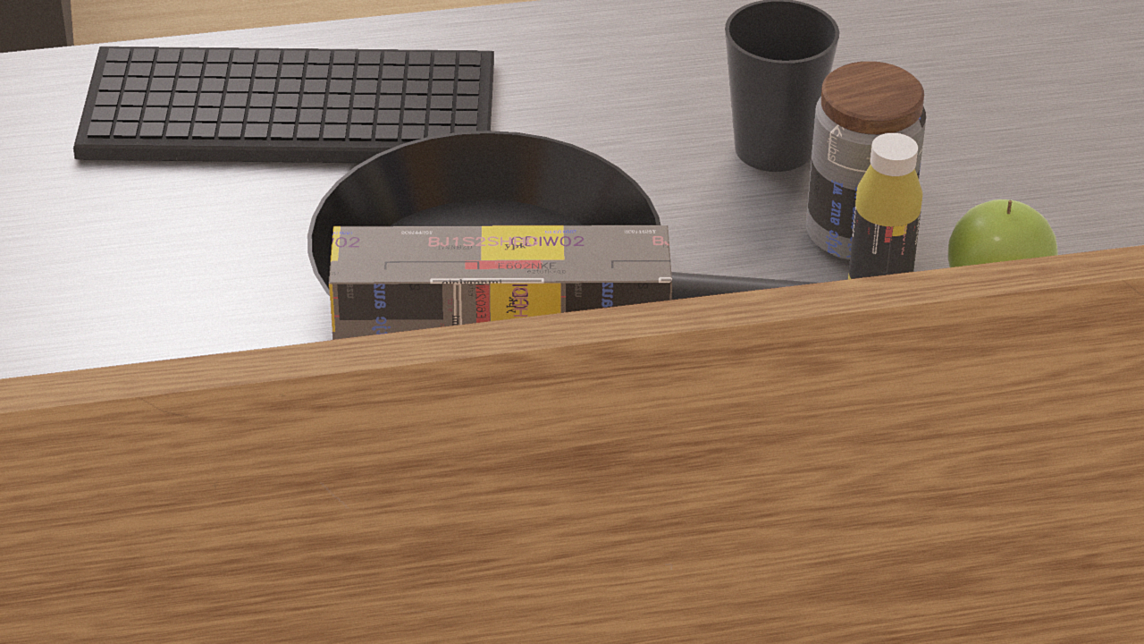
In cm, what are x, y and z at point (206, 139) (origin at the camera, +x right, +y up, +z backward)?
(-26.5, 13.3, -187.3)

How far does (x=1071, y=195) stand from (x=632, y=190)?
0.32 m

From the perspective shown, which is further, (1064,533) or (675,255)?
(675,255)

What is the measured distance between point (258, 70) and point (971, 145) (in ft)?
1.75

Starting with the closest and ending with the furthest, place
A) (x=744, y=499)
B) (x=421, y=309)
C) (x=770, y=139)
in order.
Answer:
(x=744, y=499) < (x=421, y=309) < (x=770, y=139)

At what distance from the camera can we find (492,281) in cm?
152.1

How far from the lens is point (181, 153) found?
1870 millimetres

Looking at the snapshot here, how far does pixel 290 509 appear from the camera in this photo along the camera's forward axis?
40.75 inches

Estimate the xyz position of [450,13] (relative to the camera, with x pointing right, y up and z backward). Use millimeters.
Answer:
(-95, 242, -2027)

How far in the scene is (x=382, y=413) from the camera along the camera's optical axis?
3.319 feet

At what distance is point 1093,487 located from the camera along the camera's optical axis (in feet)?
3.67

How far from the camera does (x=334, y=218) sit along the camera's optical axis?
177.3cm

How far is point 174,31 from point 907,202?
216.8 centimetres

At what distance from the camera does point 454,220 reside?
1.82m

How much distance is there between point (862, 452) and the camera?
3.532 feet

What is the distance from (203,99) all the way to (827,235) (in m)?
0.48

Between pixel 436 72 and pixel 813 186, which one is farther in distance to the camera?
pixel 436 72
